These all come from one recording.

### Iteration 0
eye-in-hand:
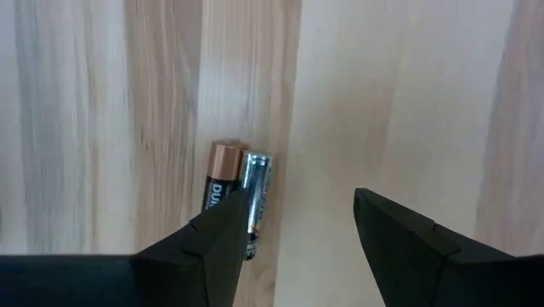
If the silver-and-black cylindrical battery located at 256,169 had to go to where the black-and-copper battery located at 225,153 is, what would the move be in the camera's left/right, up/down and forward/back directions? left: 1.3 cm, up: 0.6 cm, forward: 0.3 cm

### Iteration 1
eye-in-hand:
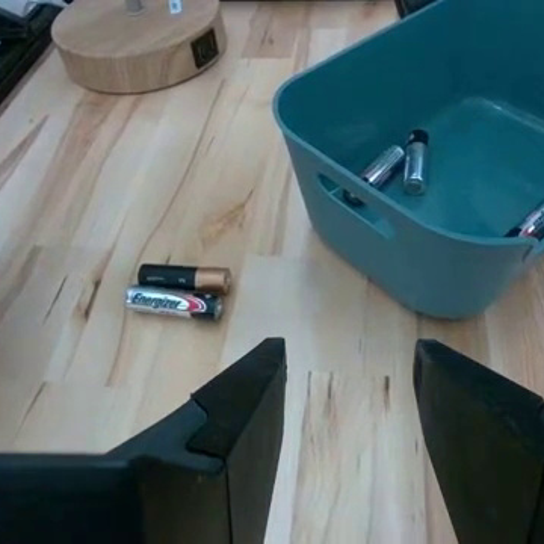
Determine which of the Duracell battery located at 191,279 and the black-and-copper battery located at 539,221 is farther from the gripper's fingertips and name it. the black-and-copper battery
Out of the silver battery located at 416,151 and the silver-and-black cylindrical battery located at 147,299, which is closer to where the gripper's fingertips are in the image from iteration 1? the silver-and-black cylindrical battery
